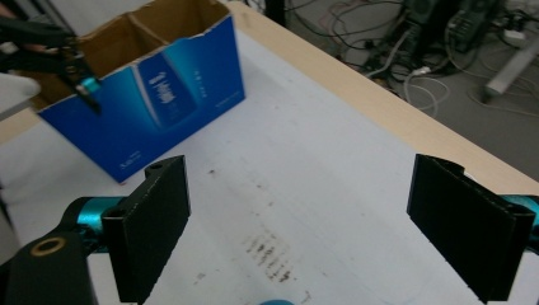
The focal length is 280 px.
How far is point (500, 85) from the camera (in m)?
1.248
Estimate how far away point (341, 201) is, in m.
0.378
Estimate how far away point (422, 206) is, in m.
0.093
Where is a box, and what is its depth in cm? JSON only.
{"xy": [162, 52], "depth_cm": 32.2}
